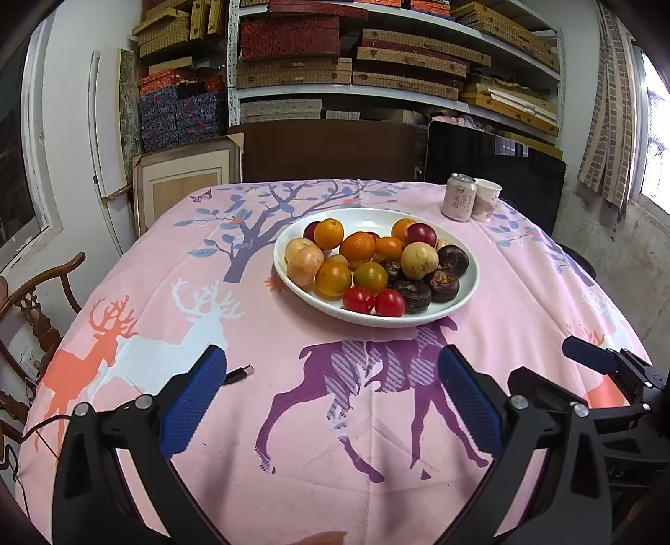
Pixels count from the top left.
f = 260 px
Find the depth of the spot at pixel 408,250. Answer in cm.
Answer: 26.0 cm
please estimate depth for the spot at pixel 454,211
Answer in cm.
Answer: 47.6 cm
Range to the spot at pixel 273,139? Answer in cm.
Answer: 105.1 cm
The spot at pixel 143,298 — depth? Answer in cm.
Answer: 25.9 cm
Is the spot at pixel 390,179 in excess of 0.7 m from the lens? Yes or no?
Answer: yes
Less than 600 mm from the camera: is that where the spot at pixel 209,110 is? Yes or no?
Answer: no
